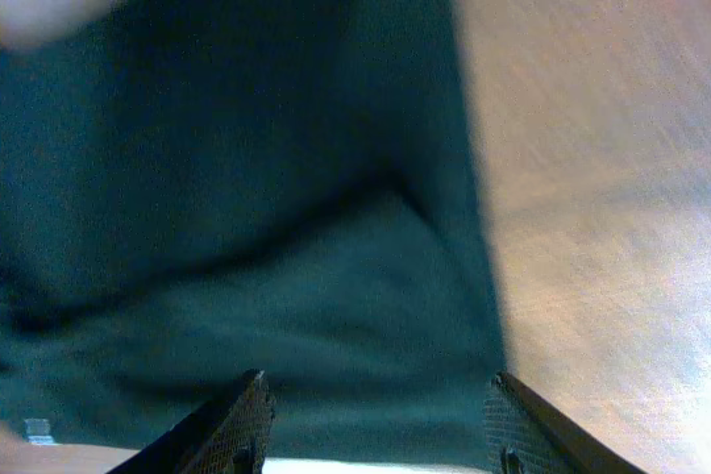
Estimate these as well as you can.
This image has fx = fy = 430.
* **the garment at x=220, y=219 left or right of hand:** left
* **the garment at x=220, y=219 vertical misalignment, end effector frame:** 2.6 centimetres down
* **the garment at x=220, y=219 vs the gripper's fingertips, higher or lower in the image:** higher
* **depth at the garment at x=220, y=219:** 25.6 centimetres
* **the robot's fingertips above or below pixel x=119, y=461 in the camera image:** above
